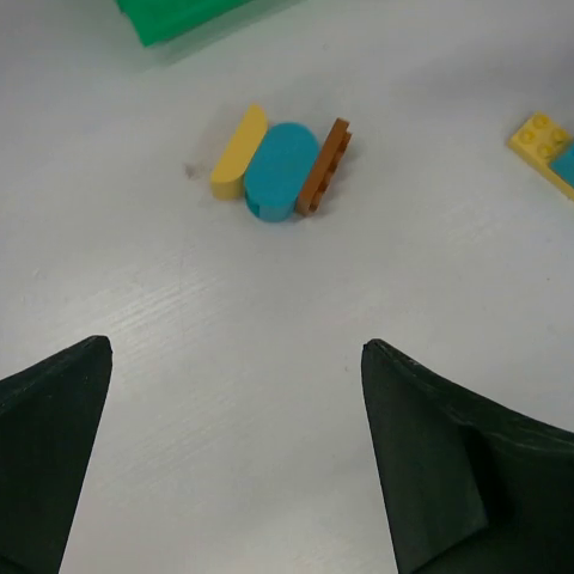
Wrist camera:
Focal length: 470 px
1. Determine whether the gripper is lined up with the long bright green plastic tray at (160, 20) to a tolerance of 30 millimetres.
No.
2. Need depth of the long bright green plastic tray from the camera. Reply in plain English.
The long bright green plastic tray sits 324 millimetres from the camera.
